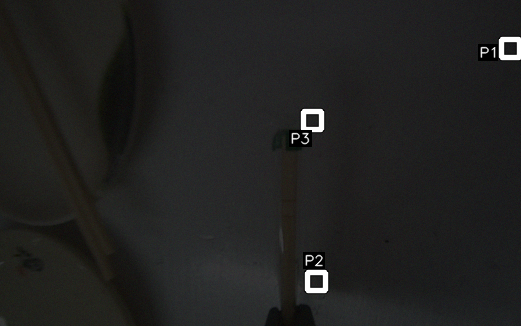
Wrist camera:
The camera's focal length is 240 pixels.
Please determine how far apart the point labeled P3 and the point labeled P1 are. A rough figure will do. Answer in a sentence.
A straight line from the point labeled P3 to the point labeled P1 would be 77 millimetres long.
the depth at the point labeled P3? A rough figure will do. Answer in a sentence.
The z-distance from the camera to the point labeled P3 is 107 millimetres.
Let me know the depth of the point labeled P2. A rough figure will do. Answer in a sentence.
From where the picture was taken, the point labeled P2 is about 111 millimetres away.
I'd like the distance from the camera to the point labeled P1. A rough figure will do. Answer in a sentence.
The range from the camera to the point labeled P1 is 86 millimetres.
